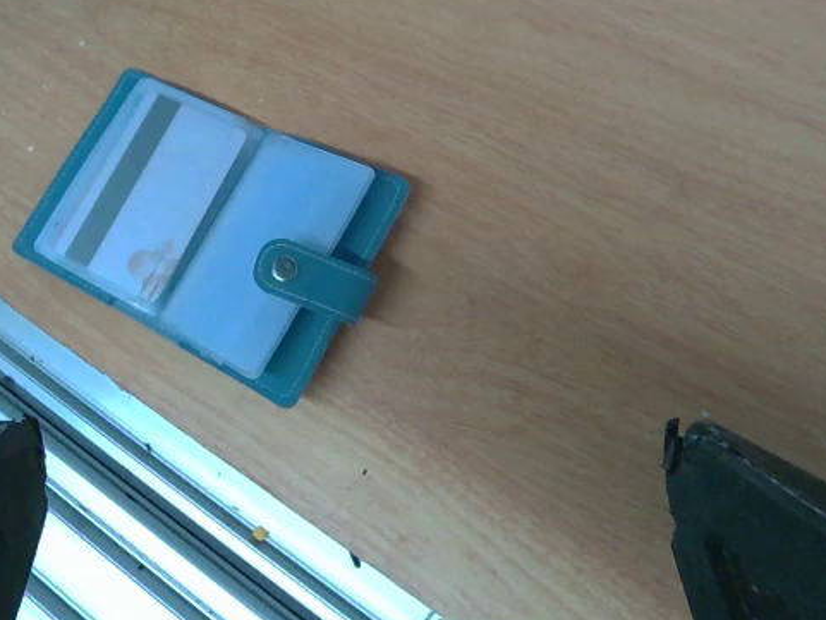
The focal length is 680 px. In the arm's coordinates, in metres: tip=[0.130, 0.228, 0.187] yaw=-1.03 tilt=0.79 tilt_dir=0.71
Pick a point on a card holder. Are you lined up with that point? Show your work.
Card holder: at (229, 232)
Where the gripper would land if it went straight down: (427, 451)
Error right in the image ≈ -0.080 m
Error up in the image ≈ 0.088 m
Image right, in the arm's axes = (cos(yaw), sin(yaw)) = (cos(-1.03), sin(-1.03)) = (0.515, -0.857)
Image up, in the arm's axes = (-sin(yaw), cos(yaw)) = (0.857, 0.515)
Move = error right · image right + error up · image up = -0.080 · (0.515, -0.857) + 0.088 · (0.857, 0.515) = (0.034, 0.114) m
Target = tip + move = (0.130, 0.228) + (0.034, 0.114) = (0.164, 0.342) m
Length of the move = √(0.034² + 0.114²) = 0.119 m
Lined up (within 0.02 m)? 0.119 ≥ 0.02, so no
